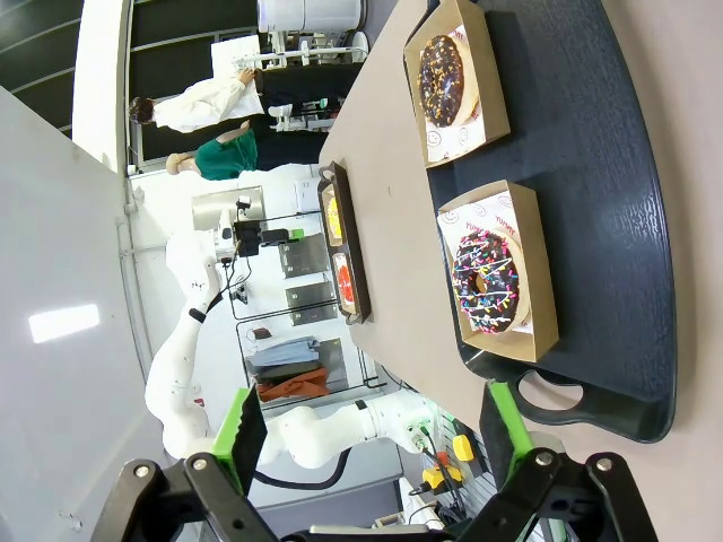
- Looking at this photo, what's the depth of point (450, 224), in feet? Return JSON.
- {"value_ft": 1.3}
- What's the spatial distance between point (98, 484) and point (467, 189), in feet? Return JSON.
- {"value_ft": 10.3}
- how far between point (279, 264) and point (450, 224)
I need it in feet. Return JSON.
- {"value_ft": 14.2}
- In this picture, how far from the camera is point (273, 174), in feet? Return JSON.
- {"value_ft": 14.8}
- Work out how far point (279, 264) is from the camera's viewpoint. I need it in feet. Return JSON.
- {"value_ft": 15.0}
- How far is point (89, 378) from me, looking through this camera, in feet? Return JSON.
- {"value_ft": 8.5}
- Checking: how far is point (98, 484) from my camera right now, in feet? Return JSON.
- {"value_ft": 7.3}
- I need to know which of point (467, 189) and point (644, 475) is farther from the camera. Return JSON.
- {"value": "point (467, 189)"}
